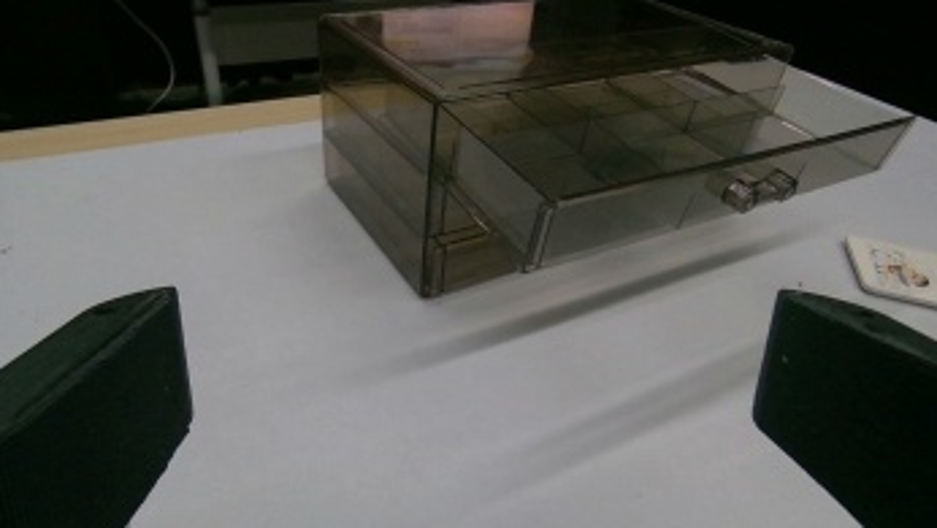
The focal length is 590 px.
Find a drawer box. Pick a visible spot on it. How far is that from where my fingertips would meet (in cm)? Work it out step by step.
Where the fingertips would meet: at (486, 314), depth ≈ 11.2 cm
Drawer box: at (591, 128), depth ≈ 30.0 cm
Ahead = object depth - fingertip depth = 30.0 - 11.2 = 18.8 cm
Right of the fingertips ≈ 7.1 cm
Down from the fingertips ≈ -9.2 cm
Total distance = √(ahead² + right² + down²) = √(18.8² + 7.1² + (-9.2)²) = 22.1 cm
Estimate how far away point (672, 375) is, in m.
0.277
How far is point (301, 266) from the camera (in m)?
0.319
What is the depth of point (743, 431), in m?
0.254
